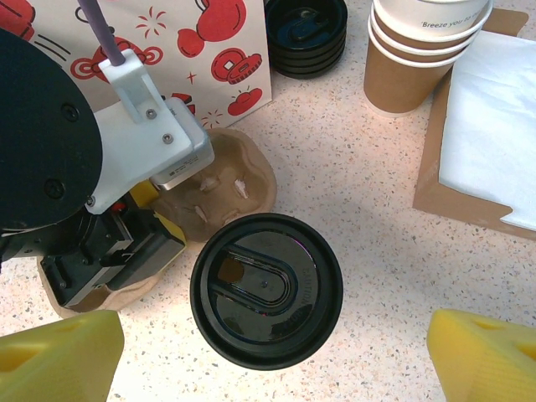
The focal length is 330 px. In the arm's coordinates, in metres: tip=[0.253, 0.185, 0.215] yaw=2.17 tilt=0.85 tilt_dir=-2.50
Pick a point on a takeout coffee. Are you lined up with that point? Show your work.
Takeout coffee: pixel (266, 289)
Going straight down, the gripper lands at: (282, 331)
Gap right in the image ≈ -0.008 m
Gap up in the image ≈ 0.021 m
Image right, in the arm's axes = (cos(yaw), sin(yaw)) = (cos(2.17), sin(2.17)) = (-0.564, 0.826)
Image up, in the arm's axes = (-sin(yaw), cos(yaw)) = (-0.826, -0.564)
Move = gap right × image right + gap up × image up = -0.008 × (-0.564, 0.826) + 0.021 × (-0.826, -0.564) = (-0.013, -0.018) m
Goal = tip + move = (0.253, 0.185) + (-0.013, -0.018) = (0.240, 0.167) m
Length of the move = √((-0.013)² + (-0.018)²) = 0.022 m
Lined up (within 0.02 m)? 0.022 ≥ 0.02, so no
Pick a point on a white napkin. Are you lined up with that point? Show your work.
White napkin: pixel (494, 126)
Going straight down, the gripper lands at: (282, 331)
Gap right in the image ≈ 0.201 m
Gap up in the image ≈ 0.177 m
Image right, in the arm's axes = (cos(yaw), sin(yaw)) = (cos(2.17), sin(2.17)) = (-0.564, 0.826)
Image up, in the arm's axes = (-sin(yaw), cos(yaw)) = (-0.826, -0.564)
Move = gap right × image right + gap up × image up = 0.201 × (-0.564, 0.826) + 0.177 × (-0.826, -0.564) = (-0.260, 0.066) m
Goal = tip + move = (0.253, 0.185) + (-0.260, 0.066) = (-0.007, 0.251) m
Length of the move = √((-0.260)² + 0.066²) = 0.268 m
Lined up (within 0.02 m)? 0.268 ≥ 0.02, so no
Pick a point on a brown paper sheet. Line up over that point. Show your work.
Brown paper sheet: pixel (436, 193)
Going straight down, the gripper lands at: (282, 331)
Gap right in the image ≈ 0.129 m
Gap up in the image ≈ 0.107 m
Image right, in the arm's axes = (cos(yaw), sin(yaw)) = (cos(2.17), sin(2.17)) = (-0.564, 0.826)
Image up, in the arm's axes = (-sin(yaw), cos(yaw)) = (-0.826, -0.564)
Move = gap right × image right + gap up × image up = 0.129 × (-0.564, 0.826) + 0.107 × (-0.826, -0.564) = (-0.161, 0.046) m
Goal = tip + move = (0.253, 0.185) + (-0.161, 0.046) = (0.092, 0.231) m
Length of the move = √((-0.161)² + 0.046²) = 0.167 m
Lined up before moving (within 0.02 m)? 0.167 ≥ 0.02, so no
